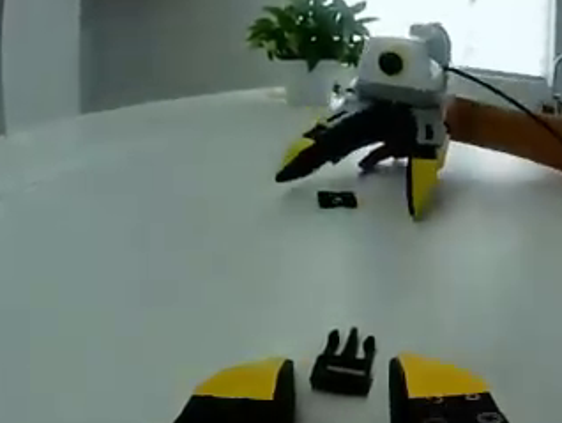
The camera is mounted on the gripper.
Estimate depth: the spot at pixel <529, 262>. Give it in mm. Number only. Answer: 188
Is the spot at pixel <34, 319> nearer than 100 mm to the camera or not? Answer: No
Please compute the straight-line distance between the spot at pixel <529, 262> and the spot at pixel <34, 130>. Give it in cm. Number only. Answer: 94.8
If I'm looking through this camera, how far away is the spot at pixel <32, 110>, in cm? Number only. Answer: 216.2
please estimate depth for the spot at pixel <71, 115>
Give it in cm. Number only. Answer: 250.9
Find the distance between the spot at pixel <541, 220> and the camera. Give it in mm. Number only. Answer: 244
